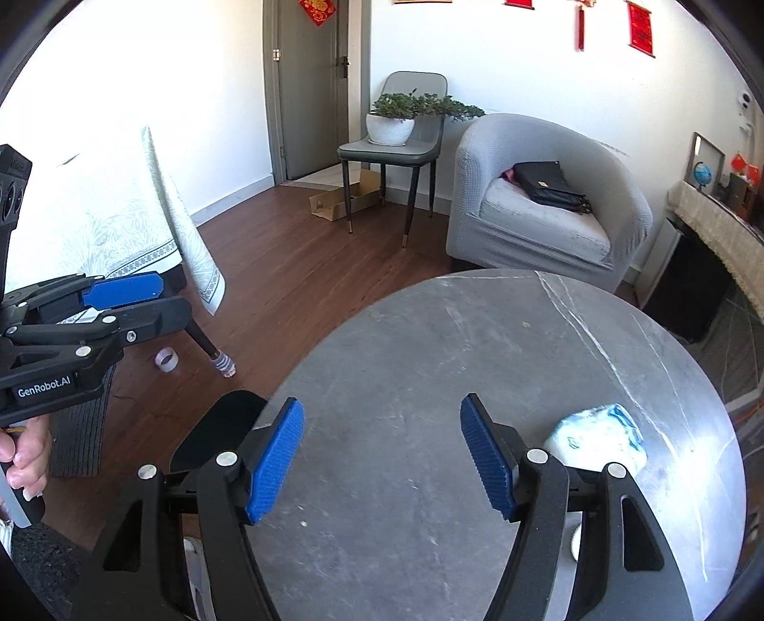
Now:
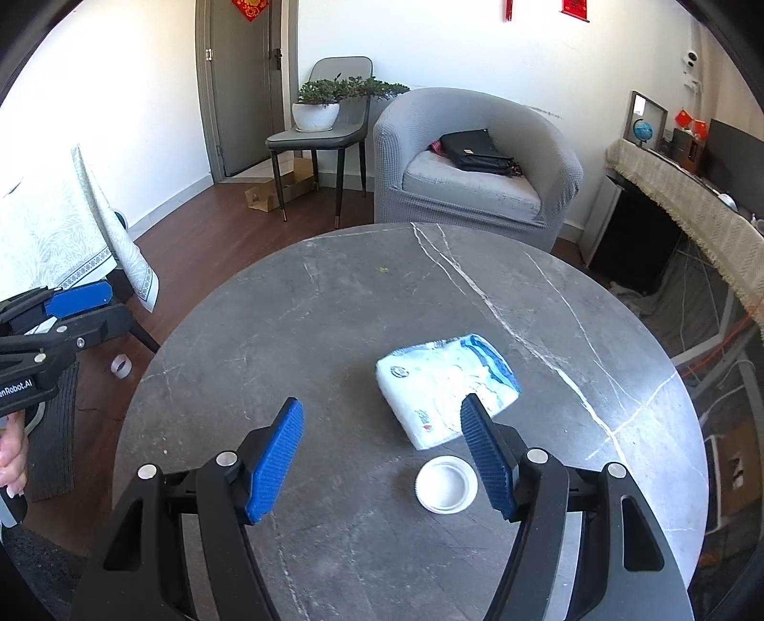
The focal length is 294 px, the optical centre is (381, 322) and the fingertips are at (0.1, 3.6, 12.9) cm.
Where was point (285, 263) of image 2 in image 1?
[425, 303]
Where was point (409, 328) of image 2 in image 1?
[558, 392]
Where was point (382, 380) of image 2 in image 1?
[557, 450]
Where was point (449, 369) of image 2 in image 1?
[602, 439]
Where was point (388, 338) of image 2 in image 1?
[543, 402]
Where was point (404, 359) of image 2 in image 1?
[572, 429]
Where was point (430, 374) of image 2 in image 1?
[590, 444]
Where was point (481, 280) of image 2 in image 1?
[604, 342]
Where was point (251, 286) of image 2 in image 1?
[390, 326]
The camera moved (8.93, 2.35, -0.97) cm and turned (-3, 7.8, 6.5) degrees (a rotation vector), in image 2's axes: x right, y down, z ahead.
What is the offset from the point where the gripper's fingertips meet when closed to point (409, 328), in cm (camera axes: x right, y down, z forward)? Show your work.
Same point in image 1: (558, 392)
Lens distortion: too large to triangulate
Depth by eye ≈ 21.2 cm
Right of the camera = (x - centre x) · depth / focal length = (409 - 381) · 21.2 / 294 = 2.0 cm
Down from the camera = (y - centre y) · depth / focal length = (328 - 322) · 21.2 / 294 = 0.4 cm
From the fingertips = (right, down, depth) - fingertips = (2.0, 0.4, 21.2) - (0.1, 3.6, 12.9) = (1.9, -3.2, 8.3) cm
Would closing now pinch that exact spot? no
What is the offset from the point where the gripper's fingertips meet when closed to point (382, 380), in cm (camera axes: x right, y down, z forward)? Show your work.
Same point in image 1: (557, 450)
Lens distortion: too large to triangulate
Depth by eye ≈ 16.0 cm
Right of the camera = (x - centre x) · depth / focal length = (382 - 381) · 16.0 / 294 = 0.1 cm
Down from the camera = (y - centre y) · depth / focal length = (380 - 322) · 16.0 / 294 = 3.2 cm
From the fingertips = (right, down, depth) - fingertips = (0.1, 3.2, 16.0) - (0.1, 3.6, 12.9) = (0.0, -0.4, 3.1) cm
Would closing now pinch that exact spot? no
